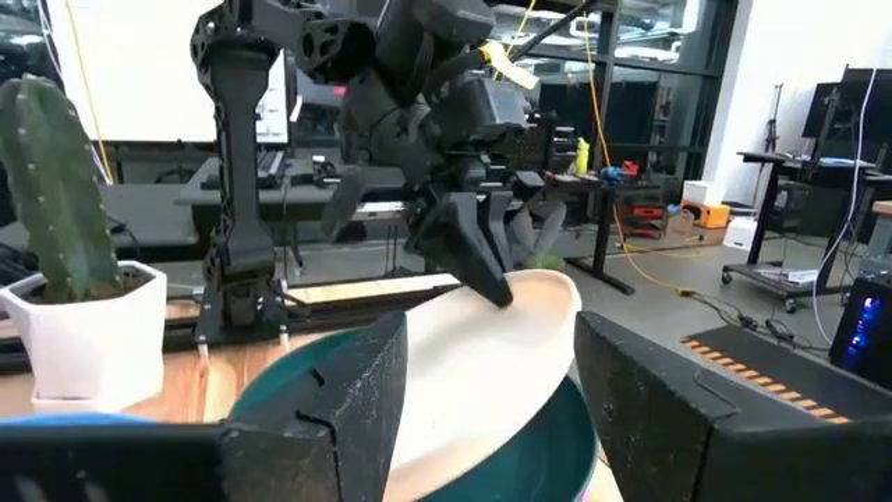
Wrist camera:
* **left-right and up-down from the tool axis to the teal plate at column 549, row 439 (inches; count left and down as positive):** -1.7, 5.3
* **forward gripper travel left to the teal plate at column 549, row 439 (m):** 0.109
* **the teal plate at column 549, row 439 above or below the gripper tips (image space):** below
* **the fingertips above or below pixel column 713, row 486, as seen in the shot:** above
